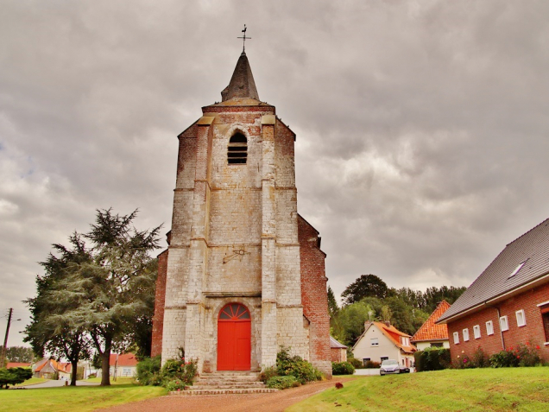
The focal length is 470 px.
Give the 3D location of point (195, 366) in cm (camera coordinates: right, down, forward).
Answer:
(-325, 662, 1931)

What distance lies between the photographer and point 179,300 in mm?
21581

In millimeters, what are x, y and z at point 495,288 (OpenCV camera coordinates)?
(9599, 3569, 19940)

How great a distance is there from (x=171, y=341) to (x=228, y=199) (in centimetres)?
723

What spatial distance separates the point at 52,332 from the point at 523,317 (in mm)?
21440

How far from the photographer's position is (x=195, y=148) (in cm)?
2492

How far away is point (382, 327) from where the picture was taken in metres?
50.9

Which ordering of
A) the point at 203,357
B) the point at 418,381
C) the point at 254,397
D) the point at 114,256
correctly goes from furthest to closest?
the point at 114,256 → the point at 203,357 → the point at 254,397 → the point at 418,381

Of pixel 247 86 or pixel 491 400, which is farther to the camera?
pixel 247 86

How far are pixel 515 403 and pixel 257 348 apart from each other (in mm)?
13711

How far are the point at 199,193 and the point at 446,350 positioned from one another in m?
16.0

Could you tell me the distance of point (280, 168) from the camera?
24472 mm

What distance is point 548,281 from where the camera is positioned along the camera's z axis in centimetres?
1500

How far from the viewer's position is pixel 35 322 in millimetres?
25476

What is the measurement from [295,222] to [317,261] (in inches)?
105

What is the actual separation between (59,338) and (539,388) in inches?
881

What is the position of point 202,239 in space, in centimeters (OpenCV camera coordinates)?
(-330, 154, 2144)

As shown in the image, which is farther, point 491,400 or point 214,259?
point 214,259

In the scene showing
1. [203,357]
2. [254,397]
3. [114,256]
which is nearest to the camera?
[254,397]

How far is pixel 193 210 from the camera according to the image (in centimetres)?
2216

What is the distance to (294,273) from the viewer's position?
21.9 m

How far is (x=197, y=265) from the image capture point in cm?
2083

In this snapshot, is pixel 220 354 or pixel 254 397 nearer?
pixel 254 397
